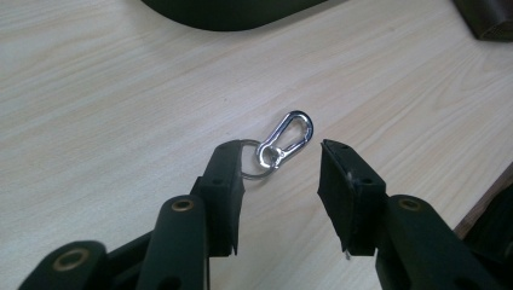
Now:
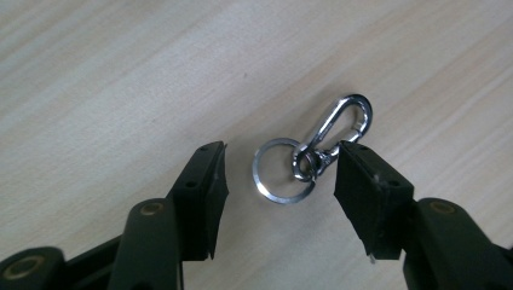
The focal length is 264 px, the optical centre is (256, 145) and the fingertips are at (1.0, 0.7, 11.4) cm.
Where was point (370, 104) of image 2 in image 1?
[312, 122]
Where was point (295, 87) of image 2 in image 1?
[260, 108]
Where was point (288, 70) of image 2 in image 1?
[255, 98]
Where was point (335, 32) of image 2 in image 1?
[286, 79]
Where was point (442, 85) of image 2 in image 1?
[360, 116]
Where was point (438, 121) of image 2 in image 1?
[362, 140]
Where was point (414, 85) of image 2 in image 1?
[341, 114]
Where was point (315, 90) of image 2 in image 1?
[273, 111]
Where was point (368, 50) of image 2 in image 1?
[308, 91]
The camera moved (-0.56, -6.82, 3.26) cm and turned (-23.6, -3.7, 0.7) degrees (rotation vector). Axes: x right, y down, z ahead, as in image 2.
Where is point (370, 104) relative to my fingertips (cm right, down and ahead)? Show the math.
In image 1: (312, 122)
Lens distortion: small
With the camera's turn undone = (312, 122) rotated by (23.6, 3.7, -0.7) degrees = (338, -1)
Parallax in y = -1 − 104 = -105 px
Pixels from centre = -1 − 145 = -146 px
Depth = (focal length × move down − pixels from centre × move ahead) / parallax = (264 × (-6.82) − (-146) × 3.26) / (-105) = (-1800.48 − (-475.96)) / (-105) = -1324.52 / (-105) = 12.6 cm
Right of the camera = (x − centre x) × depth / focal length = (370 − 256) × 12.6 / 264 = 5.4 cm
Down from the camera = (y − centre y) × depth / focal length = (104 − 145) × 12.6 / 264 = -2.0 cm
From the fingertips = (right, down, depth) − fingertips = (5.4, -2.0, 12.6) − (1.0, 0.7, 11.4) = (4.4, -2.7, 1.2) cm
Would the fingertips close on that exact spot? no
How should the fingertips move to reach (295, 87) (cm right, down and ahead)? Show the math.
In image 1: (260, 108)
Lens distortion: small
With the camera's turn undone = (260, 108) rotated by (23.6, 3.7, -0.7) degrees = (278, -18)
Parallax in y = -18 − 87 = -105 px
Pixels from centre = -18 − 145 = -163 px
Depth = (focal length × move down − pixels from centre × move ahead) / parallax = (264 × (-6.82) − (-163) × 3.26) / (-105) = (-1800.48 − (-531.38)) / (-105) = -1269.1 / (-105) = 12.1 cm
Right of the camera = (x − centre x) × depth / focal length = (295 − 256) × 12.1 / 264 = 1.8 cm
Down from the camera = (y − centre y) × depth / focal length = (87 − 145) × 12.1 / 264 = -2.7 cm
From the fingertips = (right, down, depth) − fingertips = (1.8, -2.7, 12.1) − (1.0, 0.7, 11.4) = (0.8, -3.4, 0.7) cm
Would the fingertips close on that exact spot? no
